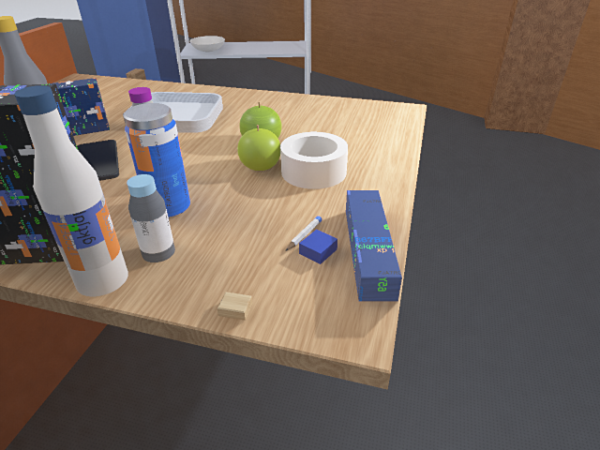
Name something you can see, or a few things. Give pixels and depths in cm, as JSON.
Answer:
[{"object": "jar", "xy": [158, 153], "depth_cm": 57.4}]

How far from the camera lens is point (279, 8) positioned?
12.050ft

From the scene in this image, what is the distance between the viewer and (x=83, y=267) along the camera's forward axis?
19.17 inches

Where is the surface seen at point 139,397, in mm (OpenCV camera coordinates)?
(-464, 497, 1280)

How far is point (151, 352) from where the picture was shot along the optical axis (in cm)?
140.7

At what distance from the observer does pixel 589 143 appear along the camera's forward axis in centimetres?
253.3

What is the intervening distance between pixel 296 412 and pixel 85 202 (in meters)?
0.980

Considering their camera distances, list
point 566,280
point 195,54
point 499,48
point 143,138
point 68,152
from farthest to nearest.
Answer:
1. point 499,48
2. point 195,54
3. point 566,280
4. point 143,138
5. point 68,152

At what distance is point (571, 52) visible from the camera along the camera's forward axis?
239.6 cm

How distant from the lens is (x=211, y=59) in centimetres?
402.3

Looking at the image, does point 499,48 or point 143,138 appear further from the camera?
point 499,48

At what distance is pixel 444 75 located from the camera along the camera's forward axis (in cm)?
294.6

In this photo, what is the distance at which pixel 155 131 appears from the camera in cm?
56.0

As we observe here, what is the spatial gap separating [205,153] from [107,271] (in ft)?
1.168

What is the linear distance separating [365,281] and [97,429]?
1.069 m

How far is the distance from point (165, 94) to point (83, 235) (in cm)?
61.5

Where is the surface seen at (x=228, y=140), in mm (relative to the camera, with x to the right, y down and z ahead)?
(-137, -162, 848)

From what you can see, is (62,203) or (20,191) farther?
(20,191)
